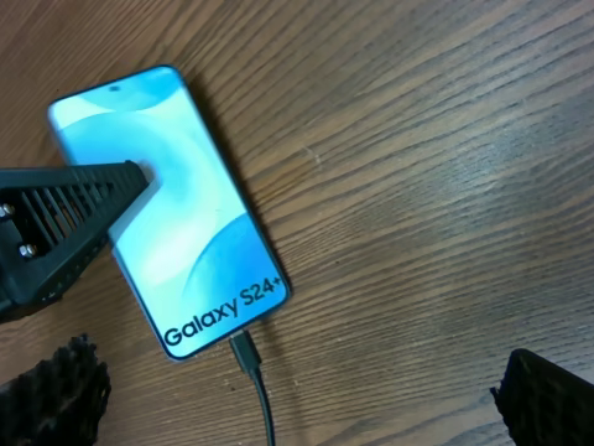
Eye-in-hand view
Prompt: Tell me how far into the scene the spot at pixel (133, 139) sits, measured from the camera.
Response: approximately 226mm

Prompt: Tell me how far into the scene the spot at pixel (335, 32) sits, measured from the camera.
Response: approximately 214mm

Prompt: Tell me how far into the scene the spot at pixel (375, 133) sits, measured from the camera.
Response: approximately 208mm

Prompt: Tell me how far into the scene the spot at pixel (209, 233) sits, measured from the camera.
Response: approximately 230mm

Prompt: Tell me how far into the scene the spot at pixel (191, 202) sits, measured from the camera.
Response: approximately 229mm

